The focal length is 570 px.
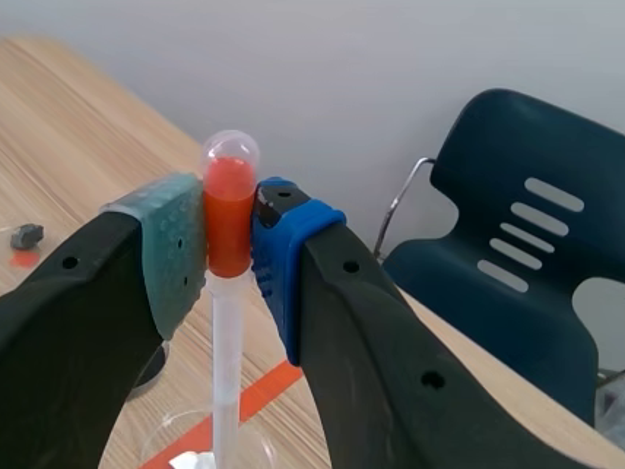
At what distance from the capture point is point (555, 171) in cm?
105.2

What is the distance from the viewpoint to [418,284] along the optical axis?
3.716 ft

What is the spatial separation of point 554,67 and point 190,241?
1.081 meters

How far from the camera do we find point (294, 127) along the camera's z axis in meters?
1.179

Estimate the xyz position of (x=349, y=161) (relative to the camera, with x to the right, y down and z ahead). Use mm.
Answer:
(78, -155, 1210)

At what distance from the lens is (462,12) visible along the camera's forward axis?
100.9cm

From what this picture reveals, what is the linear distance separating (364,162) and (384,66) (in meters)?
0.213

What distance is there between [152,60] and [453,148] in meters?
0.611

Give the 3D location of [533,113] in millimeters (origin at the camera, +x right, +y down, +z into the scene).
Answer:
(401, -221, 1041)

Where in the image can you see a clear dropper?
[225, 351]

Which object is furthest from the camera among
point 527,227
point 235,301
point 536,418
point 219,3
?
point 527,227

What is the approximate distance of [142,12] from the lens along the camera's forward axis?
1032 mm

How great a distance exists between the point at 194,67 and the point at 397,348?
1118mm

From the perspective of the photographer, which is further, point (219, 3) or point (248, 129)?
point (248, 129)

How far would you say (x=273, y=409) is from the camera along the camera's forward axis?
1.483 feet

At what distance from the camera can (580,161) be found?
1.032 m

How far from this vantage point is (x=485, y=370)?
1.834ft

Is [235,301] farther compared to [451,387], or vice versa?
[235,301]
